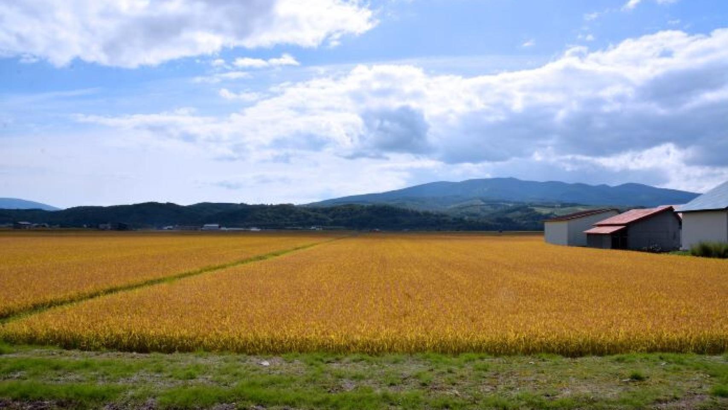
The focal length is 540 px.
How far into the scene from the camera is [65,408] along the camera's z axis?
8570mm

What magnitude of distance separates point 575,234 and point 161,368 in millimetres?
67326

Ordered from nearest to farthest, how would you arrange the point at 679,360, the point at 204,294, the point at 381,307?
the point at 679,360
the point at 381,307
the point at 204,294

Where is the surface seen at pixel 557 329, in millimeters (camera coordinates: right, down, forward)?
(4742, 3037, 13117)

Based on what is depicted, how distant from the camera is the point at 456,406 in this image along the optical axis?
846 cm

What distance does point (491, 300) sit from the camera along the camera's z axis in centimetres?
1831

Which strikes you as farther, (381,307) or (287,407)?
(381,307)

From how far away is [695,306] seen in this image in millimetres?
16922

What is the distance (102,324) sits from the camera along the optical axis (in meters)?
13.8

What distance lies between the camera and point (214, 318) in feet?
48.0

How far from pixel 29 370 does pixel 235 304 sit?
740 cm

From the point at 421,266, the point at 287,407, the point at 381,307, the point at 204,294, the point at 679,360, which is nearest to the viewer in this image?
the point at 287,407

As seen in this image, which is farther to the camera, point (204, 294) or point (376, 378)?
point (204, 294)

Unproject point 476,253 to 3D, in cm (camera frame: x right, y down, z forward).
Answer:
(1046, 451, 4981)

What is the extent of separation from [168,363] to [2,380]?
2.81 meters

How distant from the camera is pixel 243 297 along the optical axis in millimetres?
19172

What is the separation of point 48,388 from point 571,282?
2103cm

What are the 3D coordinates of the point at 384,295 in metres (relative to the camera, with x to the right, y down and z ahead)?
(0.75, 3.38, 19.94)

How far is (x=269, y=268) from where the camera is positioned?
31.8 m

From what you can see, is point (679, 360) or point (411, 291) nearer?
point (679, 360)

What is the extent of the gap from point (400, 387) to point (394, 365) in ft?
4.88

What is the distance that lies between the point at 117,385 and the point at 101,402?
1.99 ft

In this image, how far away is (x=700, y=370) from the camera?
10.4 m
